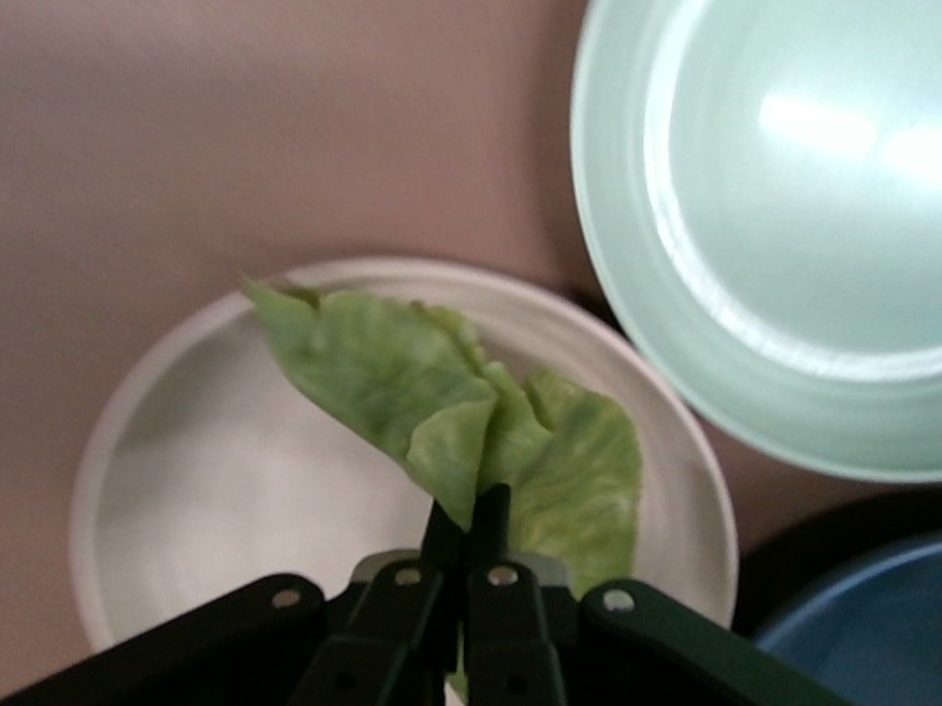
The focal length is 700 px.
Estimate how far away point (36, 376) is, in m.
0.222
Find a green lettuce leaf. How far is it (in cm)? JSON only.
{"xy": [457, 421], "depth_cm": 14.7}
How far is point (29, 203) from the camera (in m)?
0.209
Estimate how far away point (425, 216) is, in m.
0.208
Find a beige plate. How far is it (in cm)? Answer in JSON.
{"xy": [187, 475], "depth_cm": 21.7}
